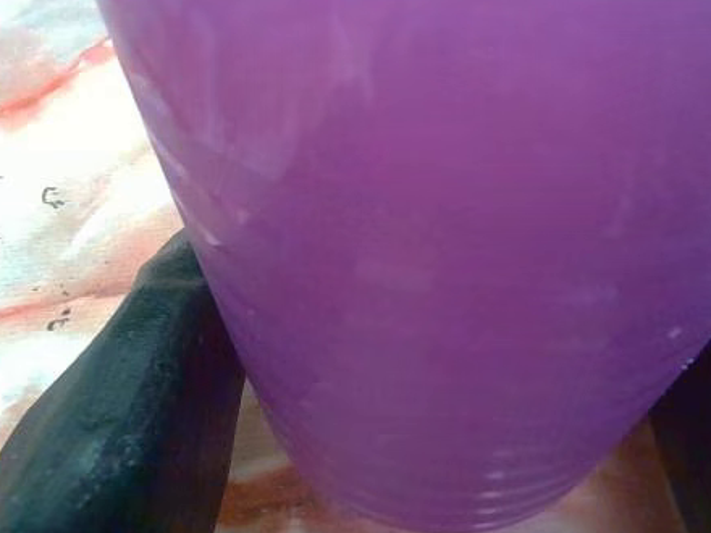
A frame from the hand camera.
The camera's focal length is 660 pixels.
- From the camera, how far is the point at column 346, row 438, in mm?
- 72 millimeters.
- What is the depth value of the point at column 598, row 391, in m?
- 0.063 meters.
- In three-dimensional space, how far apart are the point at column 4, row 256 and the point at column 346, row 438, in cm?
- 9.4 centimeters.
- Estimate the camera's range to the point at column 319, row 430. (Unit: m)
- 0.076 meters.
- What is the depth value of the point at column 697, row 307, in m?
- 0.060 meters.
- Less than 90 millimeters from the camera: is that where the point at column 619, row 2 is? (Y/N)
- Y.
